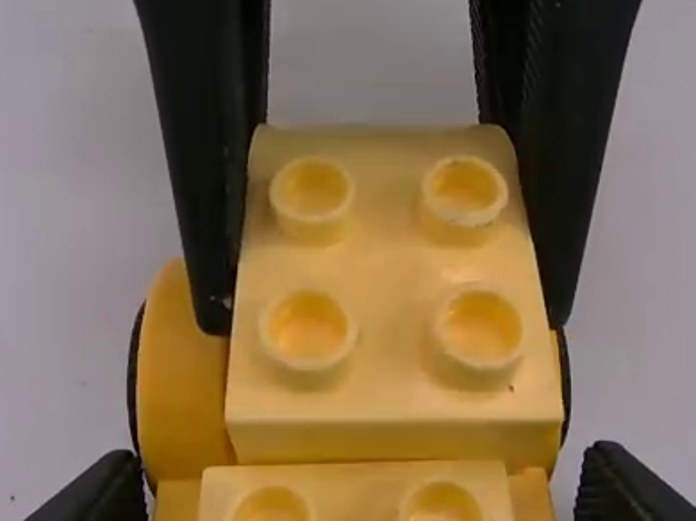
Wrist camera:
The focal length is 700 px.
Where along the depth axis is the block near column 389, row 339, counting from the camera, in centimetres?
7.0 cm
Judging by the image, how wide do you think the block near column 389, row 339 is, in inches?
1.3 in
